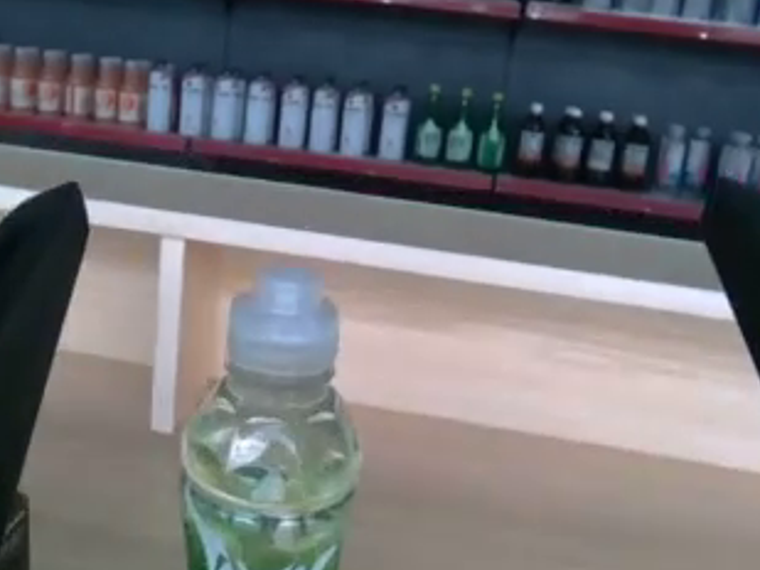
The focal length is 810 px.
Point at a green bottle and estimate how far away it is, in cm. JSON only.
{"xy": [266, 460], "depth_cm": 24.4}
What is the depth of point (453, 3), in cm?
191.8
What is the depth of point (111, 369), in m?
0.672
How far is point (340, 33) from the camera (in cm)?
220.7
